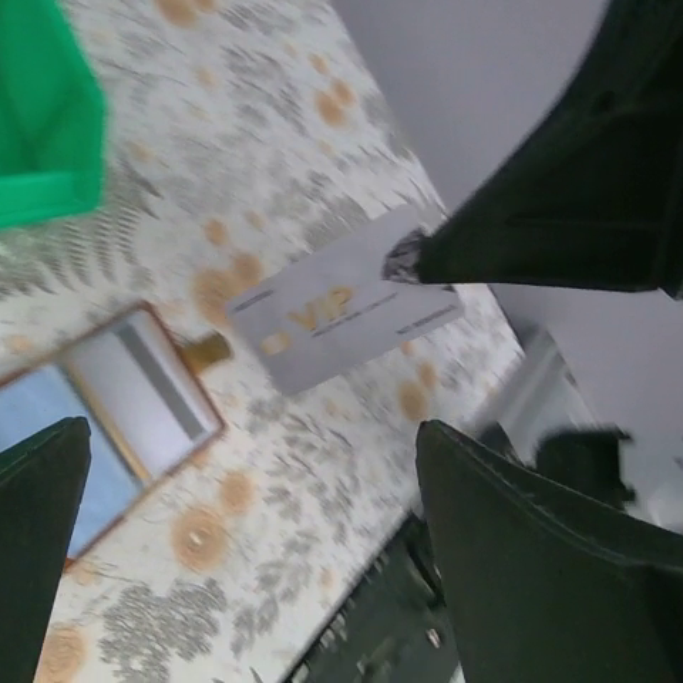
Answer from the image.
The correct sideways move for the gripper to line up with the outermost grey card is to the right.
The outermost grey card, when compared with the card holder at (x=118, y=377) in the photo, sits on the right.
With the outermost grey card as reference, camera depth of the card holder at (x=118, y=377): farther.
